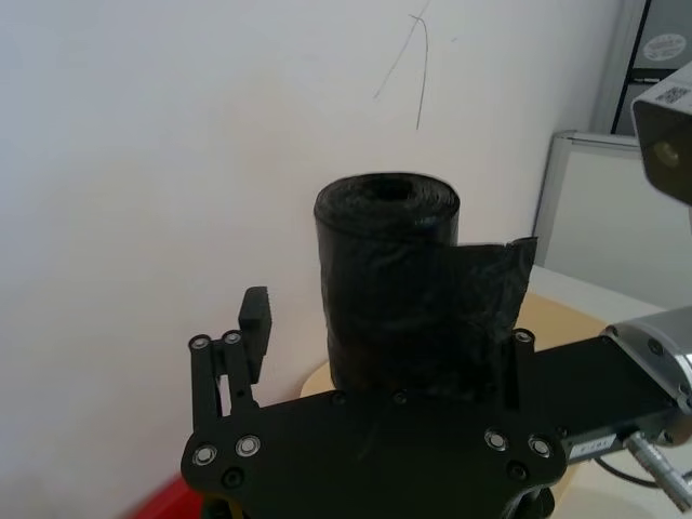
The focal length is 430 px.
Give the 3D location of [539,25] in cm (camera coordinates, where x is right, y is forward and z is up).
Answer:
(28.1, 60.9, 34.0)

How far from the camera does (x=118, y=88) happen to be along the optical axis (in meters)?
0.239

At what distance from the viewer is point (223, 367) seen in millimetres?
150

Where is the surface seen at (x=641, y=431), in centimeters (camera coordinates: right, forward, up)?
(12.2, 17.3, -7.0)

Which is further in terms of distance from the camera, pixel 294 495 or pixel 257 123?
pixel 257 123

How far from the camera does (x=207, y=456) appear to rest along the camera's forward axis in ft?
0.357

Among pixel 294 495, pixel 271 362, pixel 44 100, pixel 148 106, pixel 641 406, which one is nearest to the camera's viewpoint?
pixel 294 495

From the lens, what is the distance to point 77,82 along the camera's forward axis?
0.223m

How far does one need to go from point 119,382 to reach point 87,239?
0.353ft

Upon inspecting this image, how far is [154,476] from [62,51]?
0.316 meters

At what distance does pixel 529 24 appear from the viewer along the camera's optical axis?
1.920 ft

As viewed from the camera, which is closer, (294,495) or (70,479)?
(294,495)

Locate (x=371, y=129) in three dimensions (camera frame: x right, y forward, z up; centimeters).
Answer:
(2.6, 41.6, 12.9)

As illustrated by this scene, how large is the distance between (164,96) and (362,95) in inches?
7.48

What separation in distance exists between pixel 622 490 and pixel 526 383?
434 millimetres

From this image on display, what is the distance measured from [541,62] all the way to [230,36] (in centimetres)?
56.2

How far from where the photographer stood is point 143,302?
294mm

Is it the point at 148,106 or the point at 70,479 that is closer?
the point at 148,106

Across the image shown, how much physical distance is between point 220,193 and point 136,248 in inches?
2.77

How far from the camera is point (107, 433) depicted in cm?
30.2

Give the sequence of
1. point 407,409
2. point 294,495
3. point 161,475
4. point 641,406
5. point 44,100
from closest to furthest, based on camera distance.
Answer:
1. point 294,495
2. point 407,409
3. point 641,406
4. point 44,100
5. point 161,475

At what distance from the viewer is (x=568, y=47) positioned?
717 mm

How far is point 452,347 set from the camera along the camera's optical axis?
0.451ft
